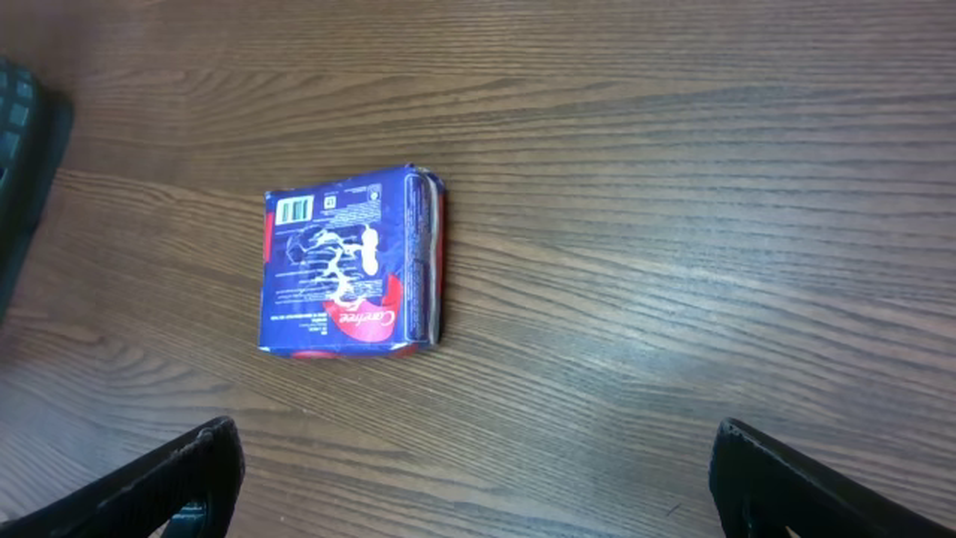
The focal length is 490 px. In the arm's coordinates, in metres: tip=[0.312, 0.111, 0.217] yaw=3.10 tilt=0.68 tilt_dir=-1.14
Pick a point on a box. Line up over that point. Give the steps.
Box: pixel (353, 229)
Spot straight below the gripper: (598, 380)
Error right in the image ≈ -0.148 m
Error up in the image ≈ 0.096 m
Image right, in the arm's axes = (cos(yaw), sin(yaw)) = (cos(3.10), sin(3.10)) = (-0.999, 0.042)
Image up, in the arm's axes = (-sin(yaw), cos(yaw)) = (-0.042, -0.999)
Move = error right × image right + error up × image up = -0.148 × (-0.999, 0.042) + 0.096 × (-0.042, -0.999) = (0.144, -0.102) m
New position = tip + move = (0.312, 0.111) + (0.144, -0.102) = (0.456, 0.009) m
Distance to move = √(0.144² + (-0.102)²) = 0.176 m
Lined up to begin with (within 0.02 m)? 0.176 ≥ 0.02, so no
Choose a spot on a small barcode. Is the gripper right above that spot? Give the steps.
Small barcode: pixel (293, 209)
Spot straight below the gripper: (598, 380)
Error right in the image ≈ -0.202 m
Error up in the image ≈ 0.115 m
Image right, in the arm's axes = (cos(yaw), sin(yaw)) = (cos(3.10), sin(3.10)) = (-0.999, 0.042)
Image up, in the arm's axes = (-sin(yaw), cos(yaw)) = (-0.042, -0.999)
Move = error right × image right + error up × image up = -0.202 × (-0.999, 0.042) + 0.115 × (-0.042, -0.999) = (0.197, -0.123) m
New position = tip + move = (0.312, 0.111) + (0.197, -0.123) = (0.509, -0.012) m
Distance to move = √(0.197² + (-0.123)²) = 0.232 m
Lined up (within 0.02 m)? 0.232 ≥ 0.02, so no
